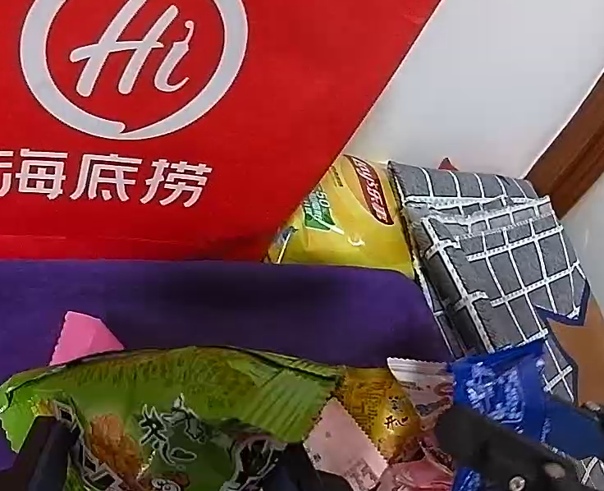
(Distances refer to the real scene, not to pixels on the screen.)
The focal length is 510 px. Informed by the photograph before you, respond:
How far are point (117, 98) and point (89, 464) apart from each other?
0.136 metres

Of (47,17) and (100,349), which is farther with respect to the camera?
(100,349)

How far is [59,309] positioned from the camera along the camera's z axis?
0.760 feet

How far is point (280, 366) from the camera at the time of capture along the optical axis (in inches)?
4.08

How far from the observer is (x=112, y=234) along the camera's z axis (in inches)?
9.12

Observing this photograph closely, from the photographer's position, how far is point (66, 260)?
8.92 inches

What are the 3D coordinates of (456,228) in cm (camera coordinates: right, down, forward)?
(13.4, -1.6, 41.9)

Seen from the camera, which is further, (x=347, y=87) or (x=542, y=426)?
(x=347, y=87)

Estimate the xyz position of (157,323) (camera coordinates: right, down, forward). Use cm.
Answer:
(-7.8, 4.2, 26.2)

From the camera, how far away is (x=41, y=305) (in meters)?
0.226

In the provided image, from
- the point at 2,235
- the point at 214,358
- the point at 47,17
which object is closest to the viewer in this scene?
the point at 214,358

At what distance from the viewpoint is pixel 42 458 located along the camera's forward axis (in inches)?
3.20

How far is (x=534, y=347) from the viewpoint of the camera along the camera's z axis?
180 mm

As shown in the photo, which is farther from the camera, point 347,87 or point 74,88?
point 347,87

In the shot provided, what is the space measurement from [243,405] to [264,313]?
0.681 feet

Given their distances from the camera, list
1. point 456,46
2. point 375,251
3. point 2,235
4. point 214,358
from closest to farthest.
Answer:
1. point 214,358
2. point 2,235
3. point 375,251
4. point 456,46

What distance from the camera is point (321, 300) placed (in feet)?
1.052

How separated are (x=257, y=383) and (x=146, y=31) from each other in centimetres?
12.9

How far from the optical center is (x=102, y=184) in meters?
0.207

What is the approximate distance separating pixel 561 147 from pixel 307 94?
19.92 inches

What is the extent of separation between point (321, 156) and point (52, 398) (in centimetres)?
17.9

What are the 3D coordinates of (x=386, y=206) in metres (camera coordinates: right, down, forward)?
(0.067, -0.031, 0.395)
